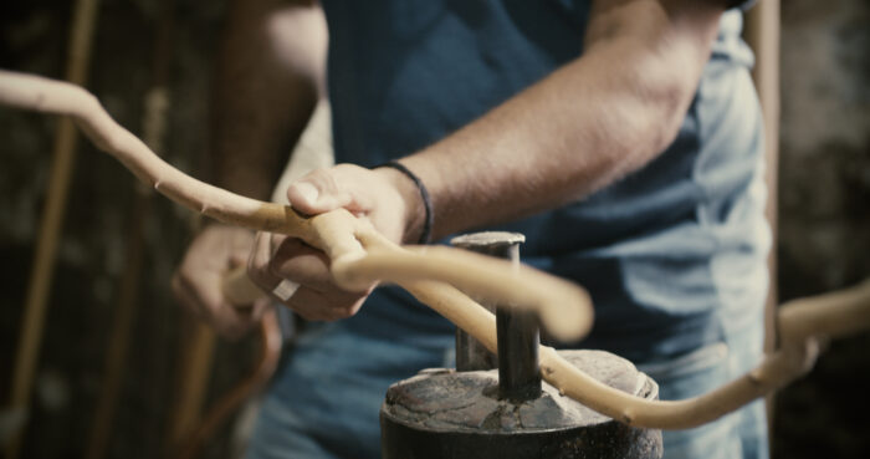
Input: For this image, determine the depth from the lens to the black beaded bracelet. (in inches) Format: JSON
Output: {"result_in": 29.6}
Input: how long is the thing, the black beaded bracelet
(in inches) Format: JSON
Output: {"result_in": 2.5}
